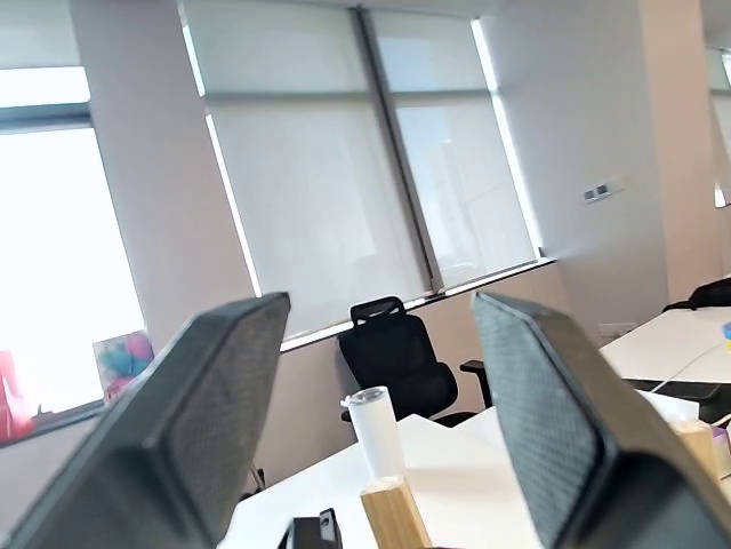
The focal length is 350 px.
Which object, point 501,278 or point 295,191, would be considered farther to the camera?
point 501,278

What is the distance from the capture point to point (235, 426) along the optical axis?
74 millimetres

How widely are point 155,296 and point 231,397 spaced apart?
1.643 m

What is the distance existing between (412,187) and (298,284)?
37.56 inches

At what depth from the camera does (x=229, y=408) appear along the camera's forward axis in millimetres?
71

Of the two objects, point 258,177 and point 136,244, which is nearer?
point 136,244

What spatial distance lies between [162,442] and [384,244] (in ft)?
6.731

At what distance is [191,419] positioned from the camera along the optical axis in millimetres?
60

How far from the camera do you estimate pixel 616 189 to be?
199.4 cm

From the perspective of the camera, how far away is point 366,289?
2009 millimetres

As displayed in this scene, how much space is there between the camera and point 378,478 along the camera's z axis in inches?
26.41

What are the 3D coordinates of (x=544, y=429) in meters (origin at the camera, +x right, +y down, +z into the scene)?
(0.033, 0.027, 0.067)

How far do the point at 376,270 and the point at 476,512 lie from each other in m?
1.590

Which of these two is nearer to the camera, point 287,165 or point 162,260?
point 162,260

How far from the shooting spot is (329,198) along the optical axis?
6.431 feet

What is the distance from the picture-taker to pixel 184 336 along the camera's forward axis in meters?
0.071

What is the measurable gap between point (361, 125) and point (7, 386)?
6.642 feet

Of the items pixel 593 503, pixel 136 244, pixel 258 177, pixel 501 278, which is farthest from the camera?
pixel 501 278

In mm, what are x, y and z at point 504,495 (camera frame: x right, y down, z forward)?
(210, 326, 552)

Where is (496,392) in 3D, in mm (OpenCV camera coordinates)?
(31, 26, 87)

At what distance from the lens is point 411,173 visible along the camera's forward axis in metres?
2.180

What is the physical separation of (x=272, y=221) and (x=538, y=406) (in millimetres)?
1879

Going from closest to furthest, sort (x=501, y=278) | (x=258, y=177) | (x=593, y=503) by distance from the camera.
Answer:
(x=593, y=503), (x=258, y=177), (x=501, y=278)
